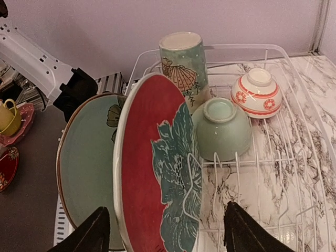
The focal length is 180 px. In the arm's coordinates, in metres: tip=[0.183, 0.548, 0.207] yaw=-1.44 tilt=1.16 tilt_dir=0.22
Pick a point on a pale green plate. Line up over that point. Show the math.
Pale green plate: pixel (86, 157)
Spot straight below the gripper: (188, 237)
Gap right in the image: about -0.087 m
Gap up in the image: about 0.065 m
Image right, in the arm's axes = (cos(yaw), sin(yaw)) = (cos(-1.44), sin(-1.44)) = (0.130, -0.991)
Image up, in the arm's axes = (-sin(yaw), cos(yaw)) = (0.991, 0.130)
Move = gap right * image right + gap up * image up = -0.087 * (0.130, -0.991) + 0.065 * (0.991, 0.130) = (0.053, 0.095) m
New position = tip + move = (0.183, 0.548) + (0.053, 0.095) = (0.236, 0.643) m
Length of the move = sqrt(0.053^2 + 0.095^2) = 0.109 m
Lined up before the move (within 0.02 m)? 0.109 >= 0.02, so no
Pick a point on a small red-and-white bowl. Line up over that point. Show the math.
Small red-and-white bowl: pixel (257, 92)
Spot straight below the gripper: (188, 237)
Gap right in the image: about 0.150 m
Gap up in the image: about 0.212 m
Image right, in the arm's axes = (cos(yaw), sin(yaw)) = (cos(-1.44), sin(-1.44)) = (0.130, -0.991)
Image up, in the arm's axes = (-sin(yaw), cos(yaw)) = (0.991, 0.130)
Move = gap right * image right + gap up * image up = 0.150 * (0.130, -0.991) + 0.212 * (0.991, 0.130) = (0.230, -0.121) m
New position = tip + move = (0.183, 0.548) + (0.230, -0.121) = (0.413, 0.427) m
Length of the move = sqrt(0.230^2 + (-0.121)^2) = 0.260 m
Lined up before the move (within 0.02 m)? 0.260 >= 0.02, so no
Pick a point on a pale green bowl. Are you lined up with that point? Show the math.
Pale green bowl: pixel (223, 128)
Spot straight below the gripper: (188, 237)
Gap right in the image: about 0.068 m
Gap up in the image: about 0.140 m
Image right, in the arm's axes = (cos(yaw), sin(yaw)) = (cos(-1.44), sin(-1.44)) = (0.130, -0.991)
Image up, in the arm's axes = (-sin(yaw), cos(yaw)) = (0.991, 0.130)
Move = gap right * image right + gap up * image up = 0.068 * (0.130, -0.991) + 0.140 * (0.991, 0.130) = (0.148, -0.049) m
New position = tip + move = (0.183, 0.548) + (0.148, -0.049) = (0.331, 0.499) m
Length of the move = sqrt(0.148^2 + (-0.049)^2) = 0.156 m
Lined up (within 0.02 m)? 0.156 >= 0.02, so no
